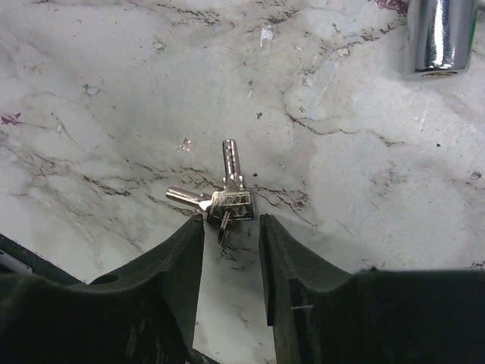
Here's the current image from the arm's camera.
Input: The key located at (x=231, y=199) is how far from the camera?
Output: 15 cm.
